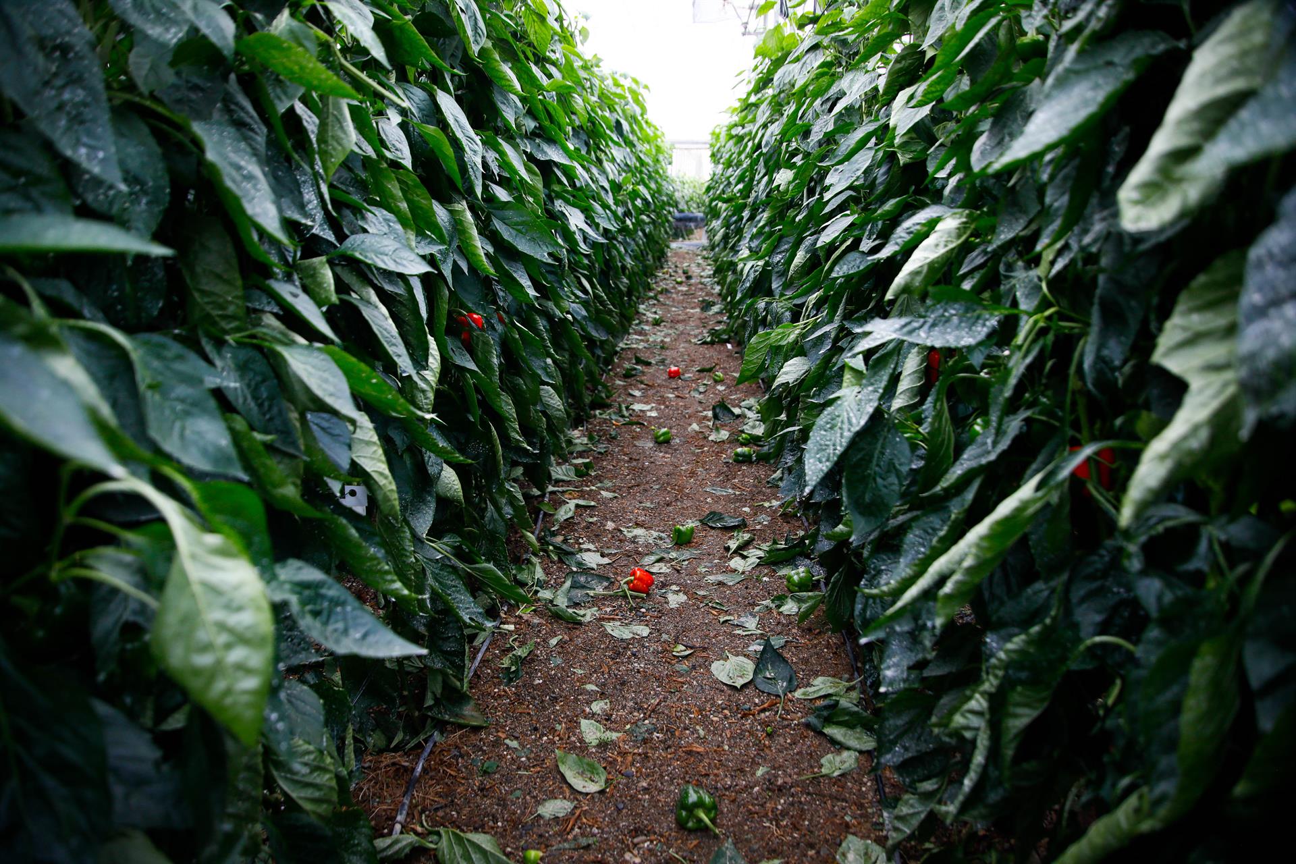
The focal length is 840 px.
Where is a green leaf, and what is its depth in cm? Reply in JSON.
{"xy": [1205, 380], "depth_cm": 48.7}
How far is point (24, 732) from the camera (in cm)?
46.4
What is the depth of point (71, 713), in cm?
47.1
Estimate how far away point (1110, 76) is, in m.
0.565
